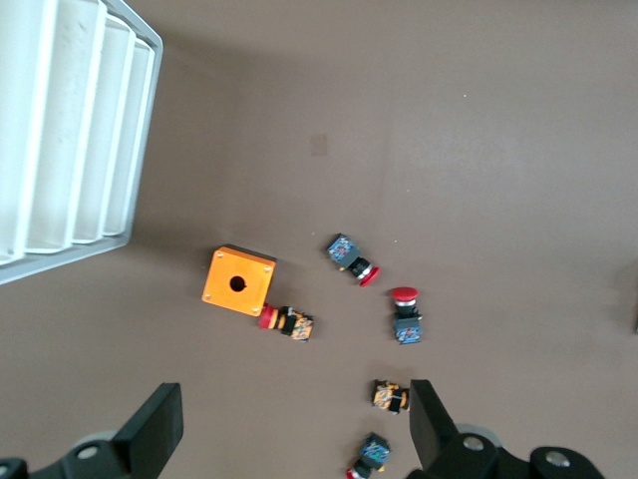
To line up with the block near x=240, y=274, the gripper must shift left.
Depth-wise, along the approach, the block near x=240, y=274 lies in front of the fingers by 0.34 metres.
